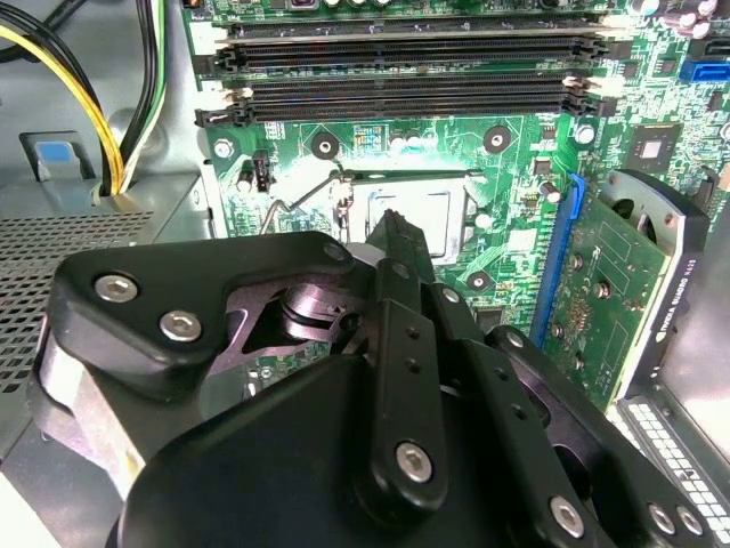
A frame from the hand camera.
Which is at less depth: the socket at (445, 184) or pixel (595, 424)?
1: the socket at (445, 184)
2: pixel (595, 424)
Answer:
2: pixel (595, 424)
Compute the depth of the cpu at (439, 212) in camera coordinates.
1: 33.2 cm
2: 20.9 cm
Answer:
2: 20.9 cm
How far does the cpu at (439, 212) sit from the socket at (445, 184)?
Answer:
1.4 cm
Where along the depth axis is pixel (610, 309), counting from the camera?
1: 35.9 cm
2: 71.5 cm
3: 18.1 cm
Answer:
3: 18.1 cm
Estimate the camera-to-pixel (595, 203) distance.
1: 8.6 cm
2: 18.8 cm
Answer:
2: 18.8 cm
